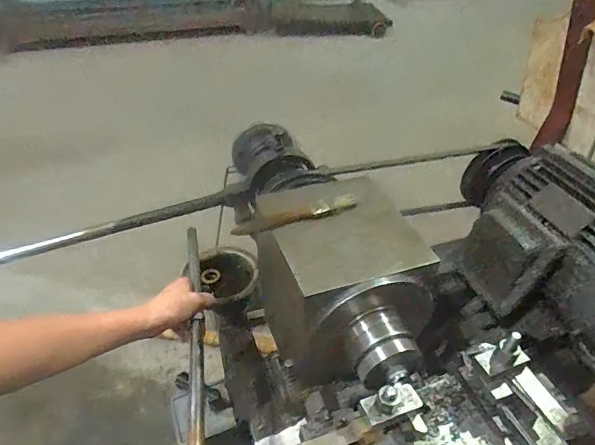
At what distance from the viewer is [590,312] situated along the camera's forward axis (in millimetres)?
553

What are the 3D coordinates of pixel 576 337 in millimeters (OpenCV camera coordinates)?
(374, 155, 582)

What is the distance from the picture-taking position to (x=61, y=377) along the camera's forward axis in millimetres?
1412

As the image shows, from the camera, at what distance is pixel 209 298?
61.8cm

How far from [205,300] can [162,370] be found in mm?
1037

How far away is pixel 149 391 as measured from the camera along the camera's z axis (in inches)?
56.63

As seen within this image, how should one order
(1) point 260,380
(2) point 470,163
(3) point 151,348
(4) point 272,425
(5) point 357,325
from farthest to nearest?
(3) point 151,348
(2) point 470,163
(1) point 260,380
(4) point 272,425
(5) point 357,325

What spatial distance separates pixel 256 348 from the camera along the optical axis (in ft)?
2.354

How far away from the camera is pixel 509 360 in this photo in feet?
1.387

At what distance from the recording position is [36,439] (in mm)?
1283

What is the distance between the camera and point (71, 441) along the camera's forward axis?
1300 mm

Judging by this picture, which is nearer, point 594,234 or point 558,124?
point 594,234

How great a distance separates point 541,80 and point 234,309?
74.3cm

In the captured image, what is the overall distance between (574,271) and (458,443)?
297 mm

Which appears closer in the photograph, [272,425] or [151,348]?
[272,425]

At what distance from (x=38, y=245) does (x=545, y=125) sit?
3.046 ft

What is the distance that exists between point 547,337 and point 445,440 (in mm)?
296

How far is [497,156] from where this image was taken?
755mm

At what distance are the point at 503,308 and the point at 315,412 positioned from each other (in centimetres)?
30.8

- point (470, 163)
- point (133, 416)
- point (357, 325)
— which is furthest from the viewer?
point (133, 416)

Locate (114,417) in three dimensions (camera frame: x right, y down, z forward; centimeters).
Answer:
(-57.5, 61.6, 136.8)

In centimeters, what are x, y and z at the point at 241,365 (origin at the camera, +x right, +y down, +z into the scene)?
(-9.2, 23.8, 72.3)
